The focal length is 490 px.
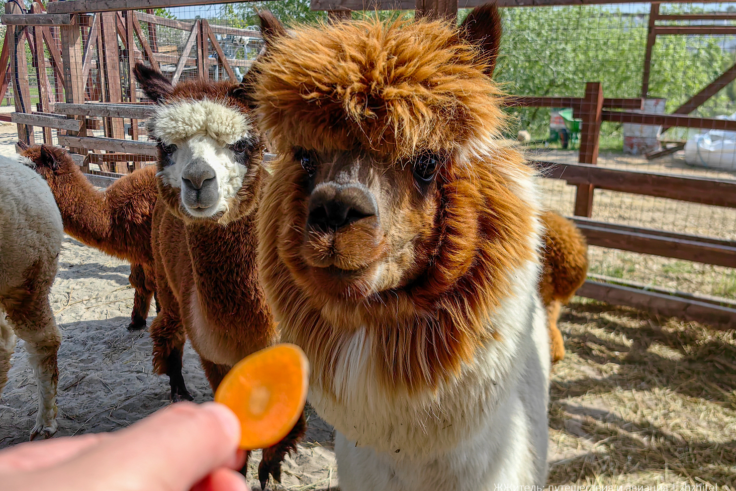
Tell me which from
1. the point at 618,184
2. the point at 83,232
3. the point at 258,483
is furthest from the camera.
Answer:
the point at 618,184

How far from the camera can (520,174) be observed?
5.04 ft

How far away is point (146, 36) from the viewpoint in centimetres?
1183

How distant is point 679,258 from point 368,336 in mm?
4420

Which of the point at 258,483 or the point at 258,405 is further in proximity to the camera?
the point at 258,483

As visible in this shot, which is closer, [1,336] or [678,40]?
[1,336]

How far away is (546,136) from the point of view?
596 inches

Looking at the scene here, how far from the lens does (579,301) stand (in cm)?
530

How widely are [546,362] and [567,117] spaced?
13599mm

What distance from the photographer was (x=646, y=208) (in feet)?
28.1

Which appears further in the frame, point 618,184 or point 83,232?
point 618,184

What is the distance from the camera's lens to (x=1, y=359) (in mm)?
3319

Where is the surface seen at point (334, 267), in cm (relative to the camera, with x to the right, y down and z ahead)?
(-9, 6, 128)

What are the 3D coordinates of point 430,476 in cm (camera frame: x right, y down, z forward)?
(20, 75, 157)

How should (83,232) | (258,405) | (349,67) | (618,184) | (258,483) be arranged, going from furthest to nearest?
1. (618,184)
2. (83,232)
3. (258,483)
4. (349,67)
5. (258,405)

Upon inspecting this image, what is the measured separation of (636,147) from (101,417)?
13.5m

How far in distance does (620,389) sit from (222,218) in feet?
10.8

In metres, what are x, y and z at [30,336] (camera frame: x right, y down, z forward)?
(-2.27, 0.61, 3.22)

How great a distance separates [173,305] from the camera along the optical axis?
3363mm

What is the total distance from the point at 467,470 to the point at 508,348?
16.9 inches

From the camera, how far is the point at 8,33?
948 cm

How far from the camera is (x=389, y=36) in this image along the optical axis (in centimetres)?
141

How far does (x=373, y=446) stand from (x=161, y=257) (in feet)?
7.26
